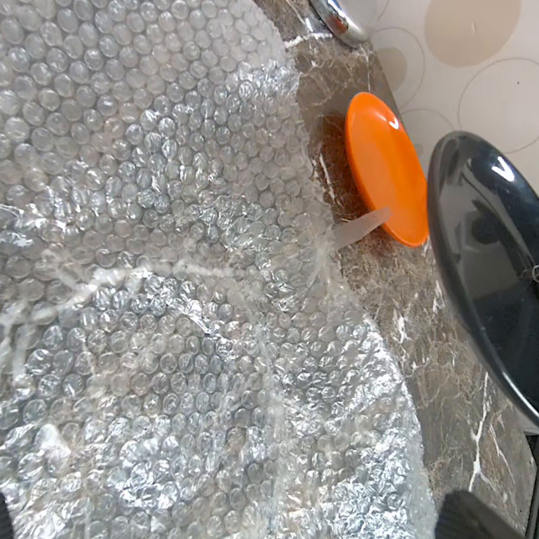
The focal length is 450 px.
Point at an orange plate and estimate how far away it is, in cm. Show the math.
Position in the image: (389, 170)
Opposite edges: (355, 95), (418, 247)
Apparent size = √((418 − 355)² + (247 − 95)²) = 165 px
True size ≈ 15.0 cm
Depth = focal length × true size / apparent size = 450 × 15.0 / 165 = 40.9 cm
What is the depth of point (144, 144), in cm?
24.7
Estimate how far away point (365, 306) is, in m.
0.368
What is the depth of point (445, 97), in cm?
58.4
